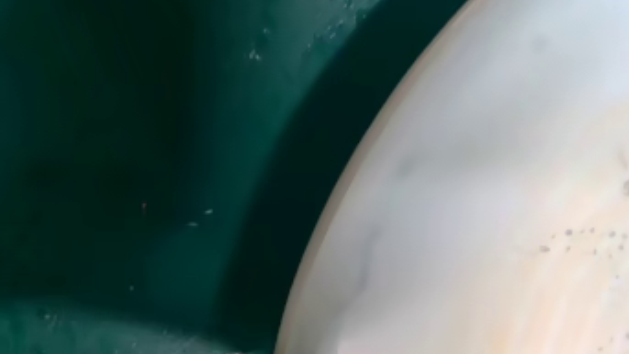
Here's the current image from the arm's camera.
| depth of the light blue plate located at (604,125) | 11.1 cm |
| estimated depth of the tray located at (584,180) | 11.4 cm |
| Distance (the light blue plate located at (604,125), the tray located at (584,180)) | 1.1 cm |
